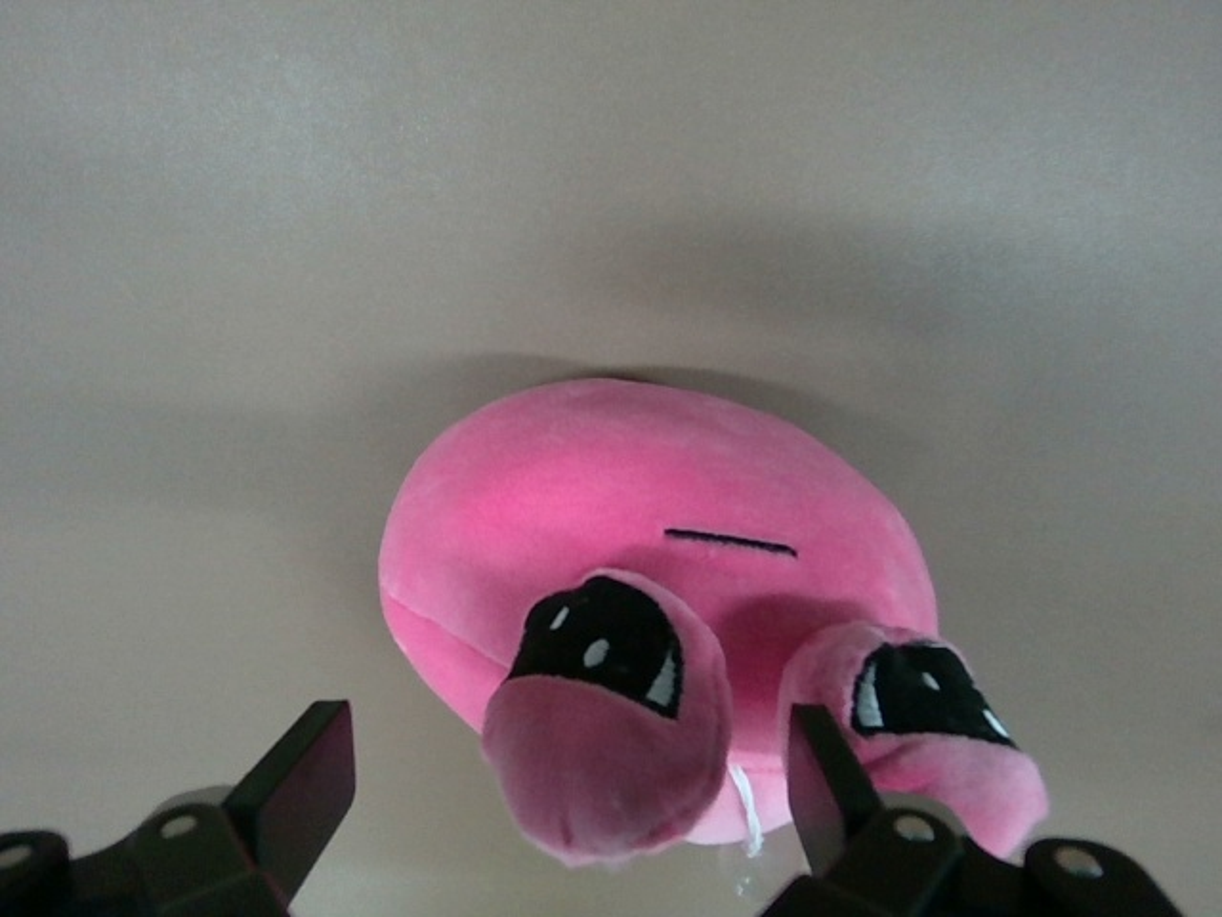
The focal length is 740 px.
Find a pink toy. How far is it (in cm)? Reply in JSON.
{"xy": [634, 568], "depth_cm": 18.5}
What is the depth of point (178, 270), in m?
0.272
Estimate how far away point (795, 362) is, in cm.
29.6
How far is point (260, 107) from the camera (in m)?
0.255
